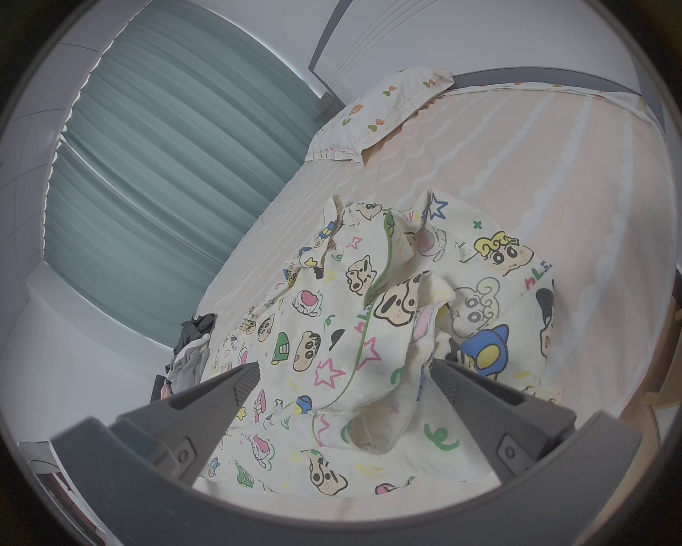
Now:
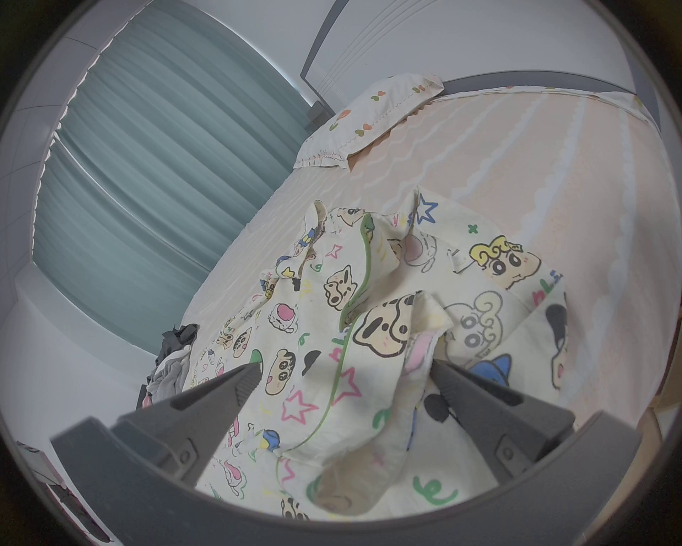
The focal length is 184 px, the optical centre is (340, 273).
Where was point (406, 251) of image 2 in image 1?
[420, 243]
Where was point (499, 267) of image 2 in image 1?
[498, 257]
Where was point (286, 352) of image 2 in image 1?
[311, 333]
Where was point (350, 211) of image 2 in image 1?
[367, 206]
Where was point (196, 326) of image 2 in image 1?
[214, 316]
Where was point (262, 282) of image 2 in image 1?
[285, 271]
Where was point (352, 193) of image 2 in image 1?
[367, 188]
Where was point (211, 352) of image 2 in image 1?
[234, 338]
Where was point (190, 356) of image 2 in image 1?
[209, 344]
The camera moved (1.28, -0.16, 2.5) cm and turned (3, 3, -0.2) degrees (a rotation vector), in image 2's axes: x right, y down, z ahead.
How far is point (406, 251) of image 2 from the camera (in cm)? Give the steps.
In image 1: (420, 243)
Lens distortion: small
Corrected for the turn = (420, 243) rotated by (-3, -3, 0.2) degrees = (408, 254)
Parallax in y = 254 - 251 = 3 px, too small to triangulate
Depth ≈ 15.6 cm
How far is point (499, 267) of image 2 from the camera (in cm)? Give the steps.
In image 1: (498, 257)
Lens distortion: too large to triangulate
Depth ≈ 9.8 cm
